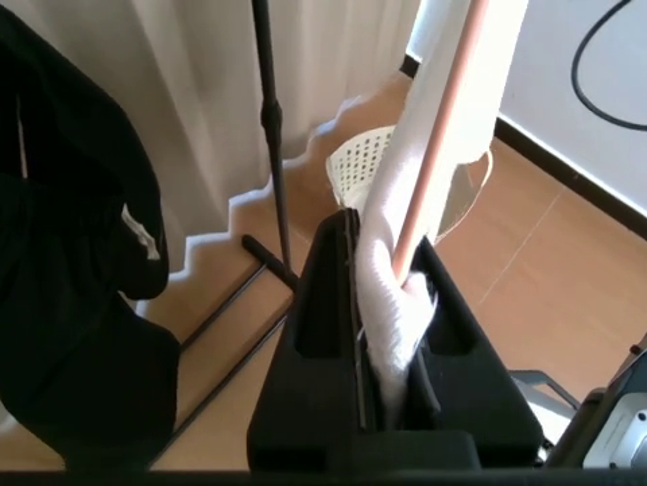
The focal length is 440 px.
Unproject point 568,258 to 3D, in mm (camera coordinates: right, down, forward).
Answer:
(839, 53, 1474)

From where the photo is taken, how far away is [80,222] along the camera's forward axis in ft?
1.348

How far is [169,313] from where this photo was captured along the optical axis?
1381 mm

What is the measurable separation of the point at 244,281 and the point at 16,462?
79.1 centimetres

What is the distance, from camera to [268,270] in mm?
1454

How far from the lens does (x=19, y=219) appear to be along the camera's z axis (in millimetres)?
368

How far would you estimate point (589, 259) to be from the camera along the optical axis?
1469 millimetres

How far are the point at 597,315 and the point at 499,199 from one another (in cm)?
50.3

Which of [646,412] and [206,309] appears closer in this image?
[646,412]

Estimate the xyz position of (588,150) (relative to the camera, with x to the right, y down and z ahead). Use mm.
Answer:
(889, -311, 1438)

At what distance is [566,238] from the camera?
150.4 cm

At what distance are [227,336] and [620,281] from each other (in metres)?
1.308

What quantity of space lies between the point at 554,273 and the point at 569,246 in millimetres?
122

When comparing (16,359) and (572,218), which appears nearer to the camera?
(16,359)

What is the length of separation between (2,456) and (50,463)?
0.536ft

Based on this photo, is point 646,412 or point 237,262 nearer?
point 646,412

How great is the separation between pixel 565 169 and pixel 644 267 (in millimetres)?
427

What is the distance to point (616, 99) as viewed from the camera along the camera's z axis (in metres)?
1.262

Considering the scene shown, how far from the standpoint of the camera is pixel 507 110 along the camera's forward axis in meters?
1.567

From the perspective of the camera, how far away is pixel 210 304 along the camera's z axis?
4.576 feet

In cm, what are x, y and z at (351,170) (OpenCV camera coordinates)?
(8.2, -21.2, 128.4)
